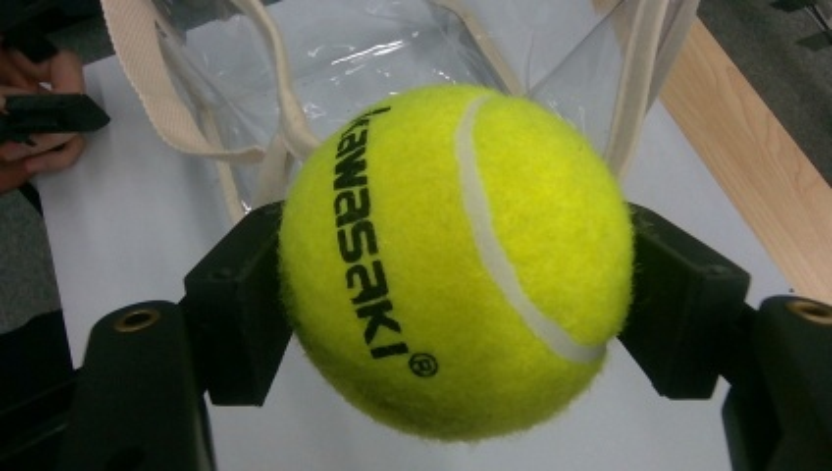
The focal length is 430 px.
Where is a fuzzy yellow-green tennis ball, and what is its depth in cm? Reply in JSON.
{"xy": [458, 232], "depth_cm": 6.2}
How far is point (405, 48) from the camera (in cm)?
37.9
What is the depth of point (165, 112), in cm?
19.3
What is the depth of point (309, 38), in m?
0.38
